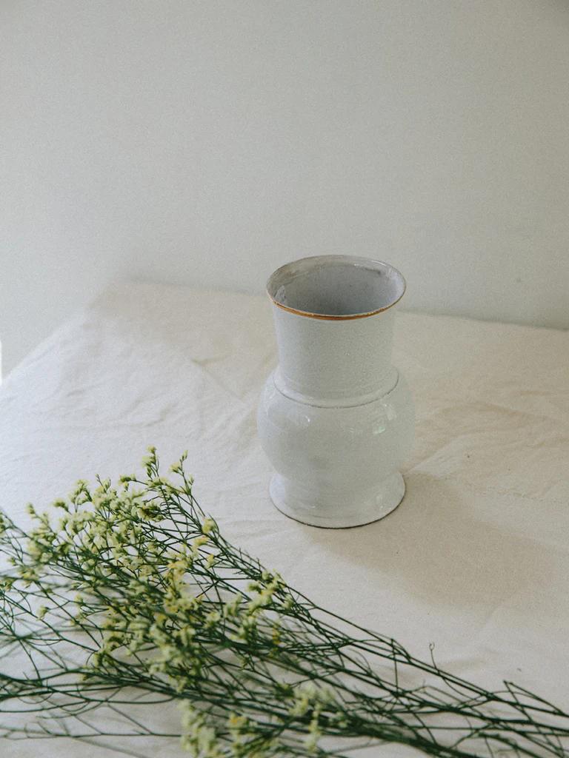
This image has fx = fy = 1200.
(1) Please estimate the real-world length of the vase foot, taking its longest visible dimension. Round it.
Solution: 11 centimetres
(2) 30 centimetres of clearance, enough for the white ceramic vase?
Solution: Yes
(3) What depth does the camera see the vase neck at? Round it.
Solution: 97 centimetres
